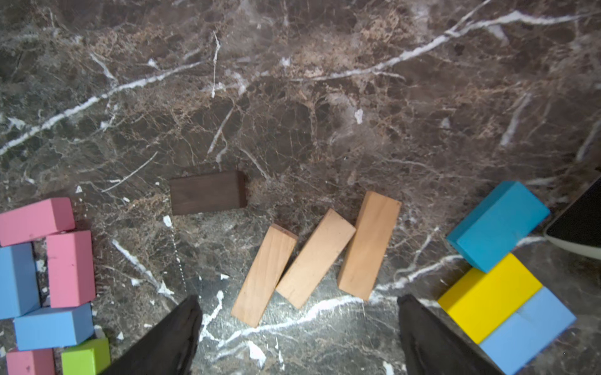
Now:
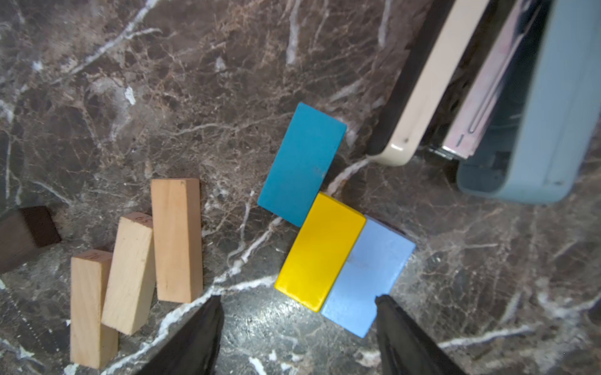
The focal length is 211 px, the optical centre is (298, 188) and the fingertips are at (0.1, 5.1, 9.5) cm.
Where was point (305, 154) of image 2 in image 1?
[510, 220]
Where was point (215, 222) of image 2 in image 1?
[395, 240]
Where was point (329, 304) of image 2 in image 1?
[490, 340]
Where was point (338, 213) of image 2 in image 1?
[521, 273]
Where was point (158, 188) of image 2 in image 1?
[375, 200]
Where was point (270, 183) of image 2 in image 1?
[474, 231]
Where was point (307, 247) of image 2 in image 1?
[488, 290]
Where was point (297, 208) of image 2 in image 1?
[489, 258]
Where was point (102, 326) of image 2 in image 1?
[274, 293]
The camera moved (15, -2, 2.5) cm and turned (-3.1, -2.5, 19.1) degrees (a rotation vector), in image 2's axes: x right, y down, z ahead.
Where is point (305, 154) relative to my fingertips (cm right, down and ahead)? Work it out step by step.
Match in image 1: (510, 220)
Lens distortion: small
Corrected for the turn = (510, 220) rotated by (3.1, 2.5, -19.1) degrees = (527, 134)
Disparity in x = 527 - 305 = 222 px
Pixels from centre = 527 - 298 = 229 px
Depth = (focal length * move right - pixels from centre * move ahead) / disparity = (211 * 15 - 229 * 2.5) / 222 = (3165 - 572.5) / 222 = 2592.5 / 222 = 11.7 cm
Right of the camera = (x - centre x) * depth / focal length = (305 - 298) * 11.7 / 211 = 0.4 cm
Down from the camera = (y - centre y) * depth / focal length = (154 - 188) * 11.7 / 211 = -1.9 cm
From the fingertips = (right, down, depth) - fingertips = (0.4, -1.9, 11.7) - (0.1, 5.1, 9.5) = (0.3, -7.0, 2.2) cm
Would closing now pinch that exact spot? no
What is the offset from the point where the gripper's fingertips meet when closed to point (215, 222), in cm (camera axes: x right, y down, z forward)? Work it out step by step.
Match in image 1: (395, 240)
Lens distortion: small
Corrected for the turn = (395, 240) rotated by (3.1, 2.5, -19.1) degrees = (416, 193)
Disparity in x = 416 - 215 = 201 px
Pixels from centre = 416 - 298 = 118 px
Depth = (focal length * move right - pixels from centre * move ahead) / disparity = (211 * 15 - 118 * 2.5) / 201 = (3165 - 295) / 201 = 2870 / 201 = 14.3 cm
Right of the camera = (x - centre x) * depth / focal length = (215 - 298) * 14.3 / 211 = -5.6 cm
Down from the camera = (y - centre y) * depth / focal length = (222 - 188) * 14.3 / 211 = 2.3 cm
From the fingertips = (right, down, depth) - fingertips = (-5.6, 2.3, 14.3) - (0.1, 5.1, 9.5) = (-5.7, -2.8, 4.8) cm
Would closing now pinch that exact spot? no
